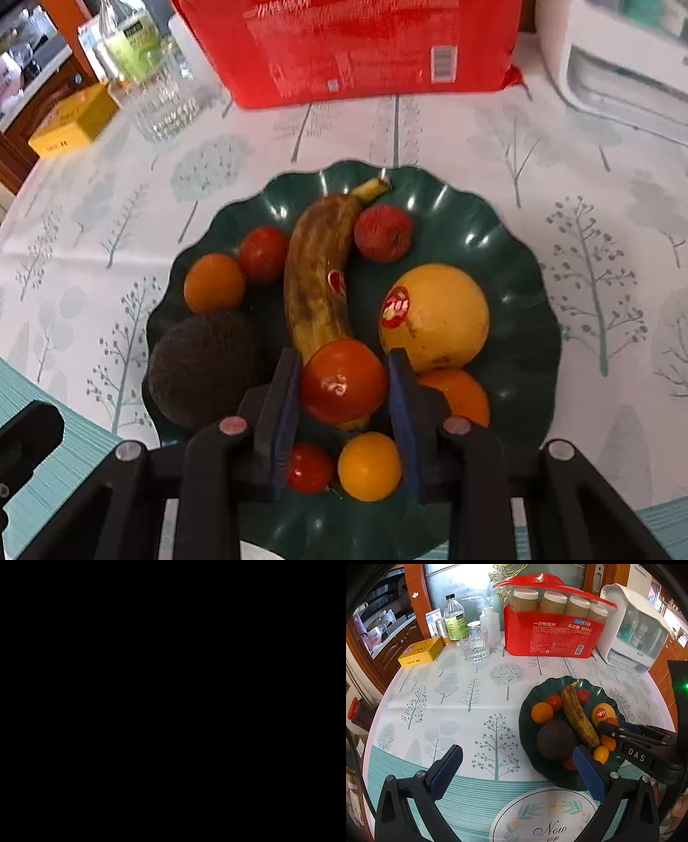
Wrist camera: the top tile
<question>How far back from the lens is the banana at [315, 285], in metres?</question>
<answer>0.18 m from the camera.</answer>
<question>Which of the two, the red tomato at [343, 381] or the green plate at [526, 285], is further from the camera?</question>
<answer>I'd go with the green plate.</answer>
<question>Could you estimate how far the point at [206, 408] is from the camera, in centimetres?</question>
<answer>Approximately 15 cm.</answer>
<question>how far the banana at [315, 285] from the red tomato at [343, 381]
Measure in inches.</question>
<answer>Looks like 3 in.</answer>
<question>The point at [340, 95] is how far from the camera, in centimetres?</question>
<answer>It's roughly 30 cm from the lens.</answer>
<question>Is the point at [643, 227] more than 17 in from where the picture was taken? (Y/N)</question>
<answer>N</answer>
